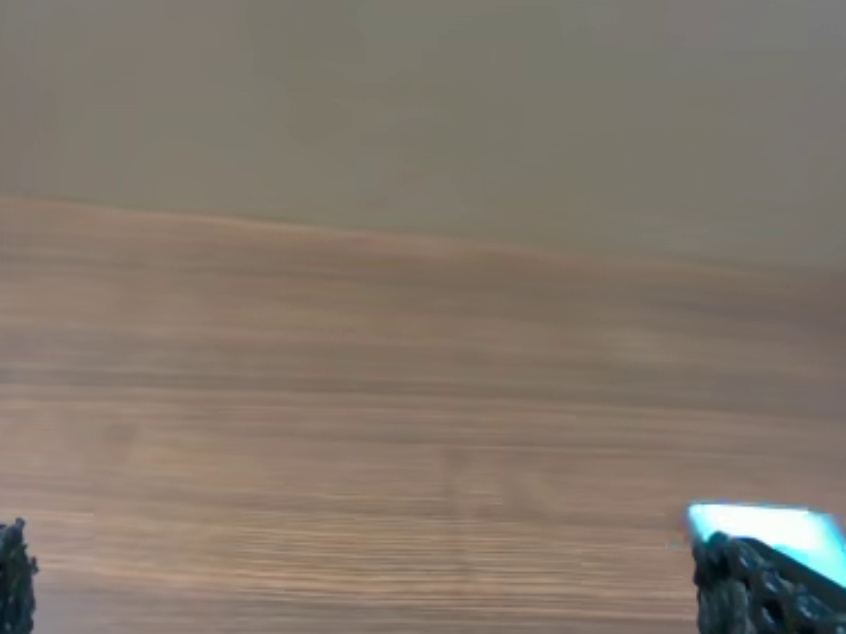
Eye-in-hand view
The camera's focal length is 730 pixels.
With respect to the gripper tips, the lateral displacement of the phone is 0.203 m to the right.
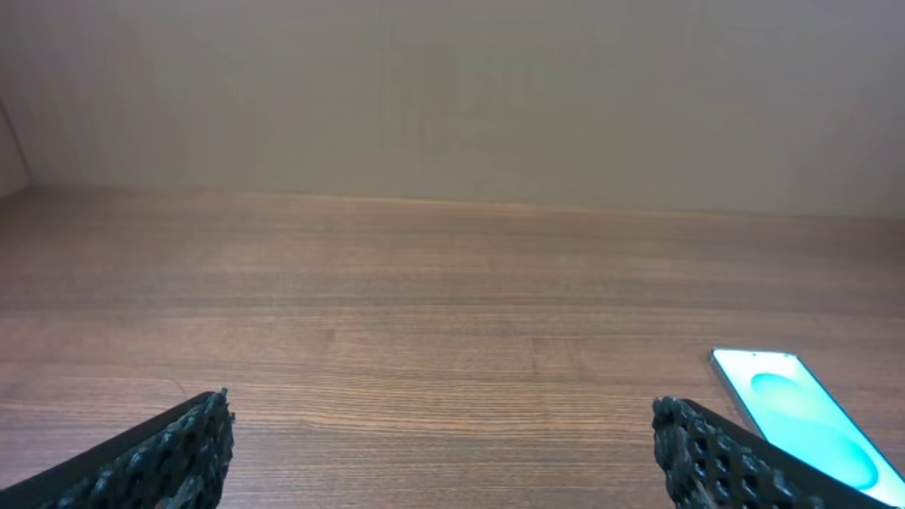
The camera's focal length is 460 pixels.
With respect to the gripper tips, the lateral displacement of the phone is 0.237 m to the right.
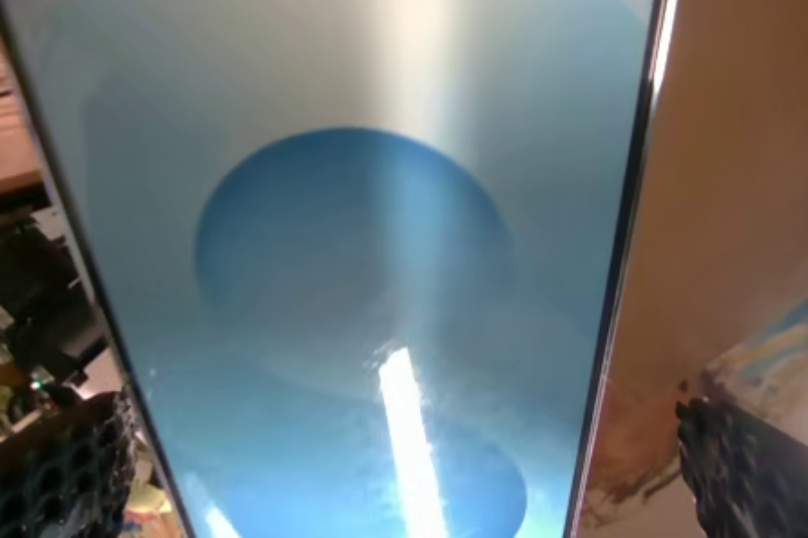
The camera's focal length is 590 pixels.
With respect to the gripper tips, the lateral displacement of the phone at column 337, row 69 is 0.008 m to the left.
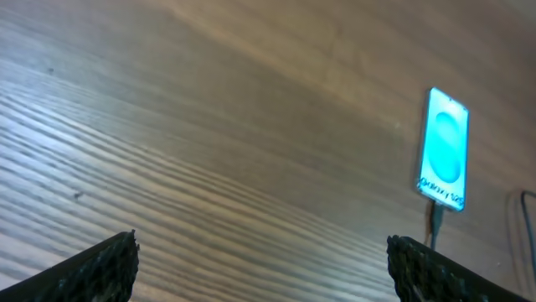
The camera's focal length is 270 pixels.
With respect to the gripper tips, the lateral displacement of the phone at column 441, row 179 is 0.197 m to the right.
